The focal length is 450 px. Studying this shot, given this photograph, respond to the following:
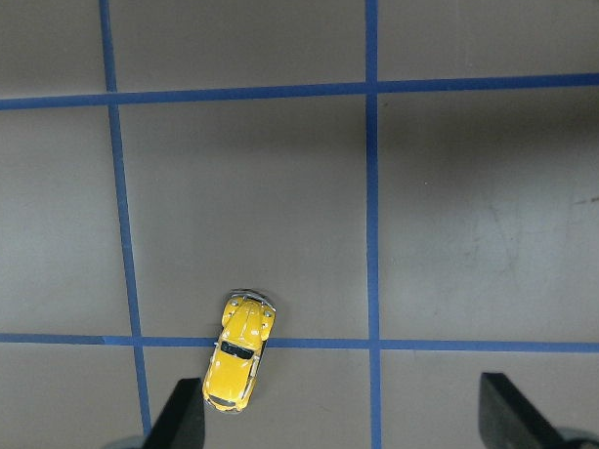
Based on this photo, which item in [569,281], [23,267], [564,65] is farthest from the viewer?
[23,267]

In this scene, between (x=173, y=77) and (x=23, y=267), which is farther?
(x=23, y=267)

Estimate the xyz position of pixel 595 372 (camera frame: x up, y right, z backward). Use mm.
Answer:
(-137, 275, -416)

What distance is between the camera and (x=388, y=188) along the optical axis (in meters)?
0.410

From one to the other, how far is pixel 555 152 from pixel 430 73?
0.419 feet

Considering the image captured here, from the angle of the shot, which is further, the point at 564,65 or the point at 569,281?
the point at 569,281

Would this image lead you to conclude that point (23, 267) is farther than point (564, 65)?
Yes

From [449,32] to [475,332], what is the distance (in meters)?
0.269

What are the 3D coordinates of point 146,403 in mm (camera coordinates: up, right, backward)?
(-188, -161, -475)

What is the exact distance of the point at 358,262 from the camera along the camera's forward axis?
424 mm

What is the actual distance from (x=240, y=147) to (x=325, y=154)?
7.9 cm

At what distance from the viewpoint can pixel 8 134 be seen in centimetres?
44.1

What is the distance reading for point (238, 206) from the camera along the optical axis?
42.8 cm

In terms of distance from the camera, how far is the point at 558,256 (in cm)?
40.3

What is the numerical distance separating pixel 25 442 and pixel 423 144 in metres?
0.528

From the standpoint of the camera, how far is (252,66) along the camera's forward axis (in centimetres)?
40.6

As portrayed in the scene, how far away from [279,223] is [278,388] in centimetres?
17.0

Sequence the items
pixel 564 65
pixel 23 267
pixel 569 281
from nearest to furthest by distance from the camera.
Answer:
1. pixel 564 65
2. pixel 569 281
3. pixel 23 267

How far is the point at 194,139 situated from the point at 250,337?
0.626ft

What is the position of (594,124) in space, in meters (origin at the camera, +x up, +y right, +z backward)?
(0.085, 0.250, -0.382)

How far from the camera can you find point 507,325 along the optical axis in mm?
418

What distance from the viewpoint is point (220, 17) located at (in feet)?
1.319

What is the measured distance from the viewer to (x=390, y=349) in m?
0.435
